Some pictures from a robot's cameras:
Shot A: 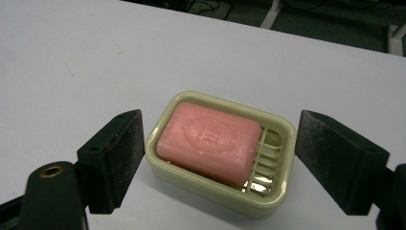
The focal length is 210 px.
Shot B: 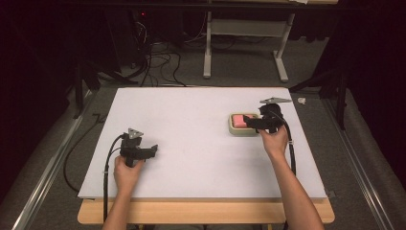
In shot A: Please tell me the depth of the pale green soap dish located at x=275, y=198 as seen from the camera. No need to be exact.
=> The depth is 152 mm.
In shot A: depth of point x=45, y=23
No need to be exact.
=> Roughly 353 mm.
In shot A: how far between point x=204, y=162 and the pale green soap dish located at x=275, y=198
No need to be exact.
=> Looks like 58 mm.
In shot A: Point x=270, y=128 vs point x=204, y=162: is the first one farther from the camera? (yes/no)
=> yes
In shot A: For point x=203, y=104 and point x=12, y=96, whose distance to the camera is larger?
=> Point x=12, y=96, it's more distant.
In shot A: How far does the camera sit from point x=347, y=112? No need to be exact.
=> The depth is 228 mm.
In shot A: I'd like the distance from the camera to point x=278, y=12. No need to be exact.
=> 1474 mm.
